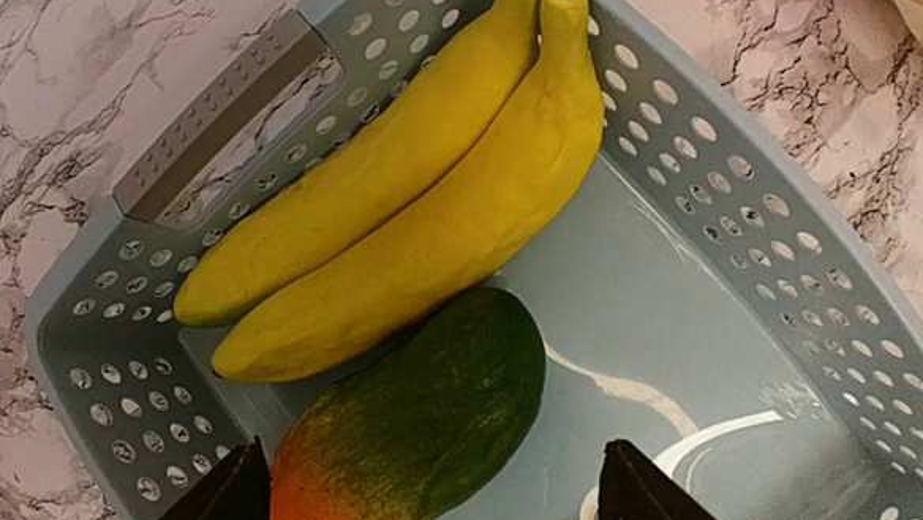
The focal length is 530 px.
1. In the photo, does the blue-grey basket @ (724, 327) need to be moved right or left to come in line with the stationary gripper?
left
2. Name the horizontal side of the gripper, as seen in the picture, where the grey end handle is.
left
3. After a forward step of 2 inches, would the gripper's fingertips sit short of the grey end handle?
Yes
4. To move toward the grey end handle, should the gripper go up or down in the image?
up
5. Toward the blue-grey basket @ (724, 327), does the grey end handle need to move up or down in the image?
down
